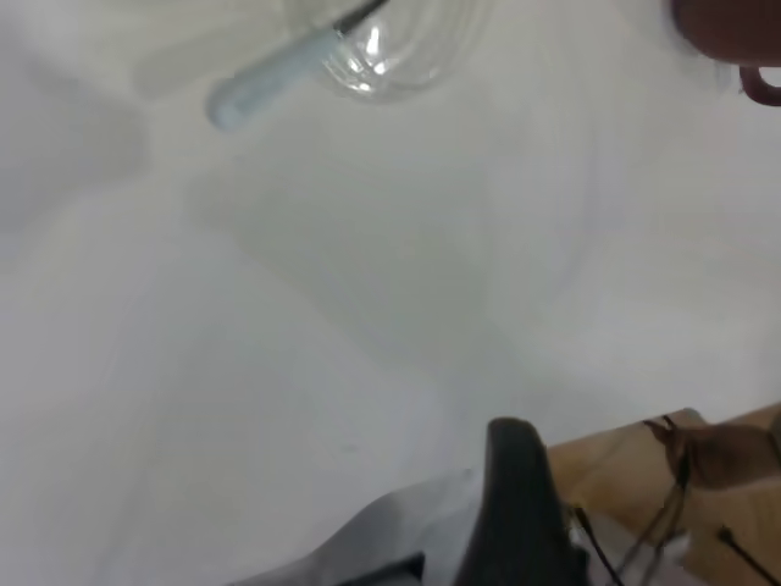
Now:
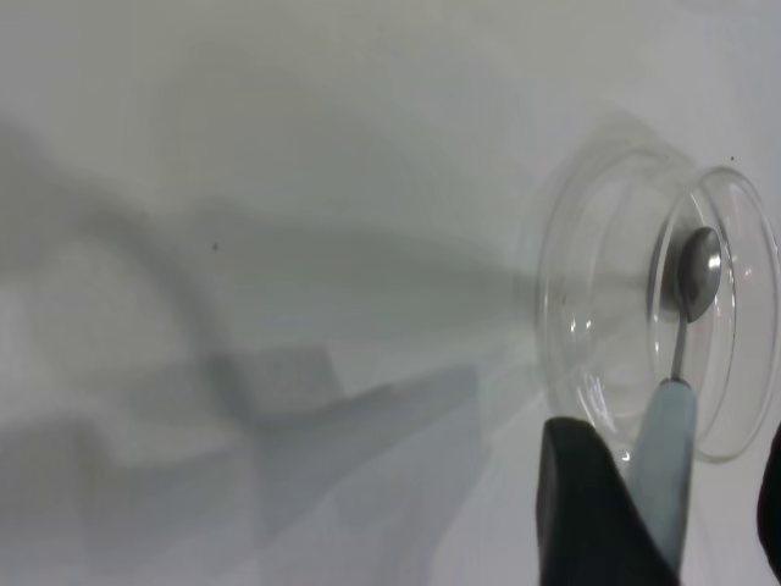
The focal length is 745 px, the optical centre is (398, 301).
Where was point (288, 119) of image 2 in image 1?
out of view
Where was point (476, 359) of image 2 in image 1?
[246, 34]
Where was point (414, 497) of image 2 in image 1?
[201, 113]
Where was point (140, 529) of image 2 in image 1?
[28, 106]
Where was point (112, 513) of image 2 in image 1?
[12, 97]
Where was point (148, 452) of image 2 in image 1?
[27, 69]
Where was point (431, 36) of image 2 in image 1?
out of view
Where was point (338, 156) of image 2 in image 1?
out of view
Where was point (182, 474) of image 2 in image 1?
[47, 82]
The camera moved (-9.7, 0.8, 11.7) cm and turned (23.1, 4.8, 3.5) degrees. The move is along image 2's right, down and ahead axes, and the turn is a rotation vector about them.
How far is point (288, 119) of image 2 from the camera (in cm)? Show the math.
Same point in image 1: out of view, so can't triangulate
Estimated depth ~ 12.9 cm
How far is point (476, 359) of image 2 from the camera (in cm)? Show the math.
Same point in image 1: (246, 34)
Lens distortion: small
With the camera's turn undone = (246, 34) rotated by (-23.1, -4.8, -3.5) degrees = (183, 354)
Parallax in x = 183 - 476 = -293 px
Pixels from centre = 183 - 398 = -215 px
Depth = (focal length * move right - pixels from centre * move ahead) / parallax = (745 * (-9.7) - (-215) * 11.7) / (-293) = (-7226.5 - (-2515.5)) / (-293) = -4711 / (-293) = 16.1 cm
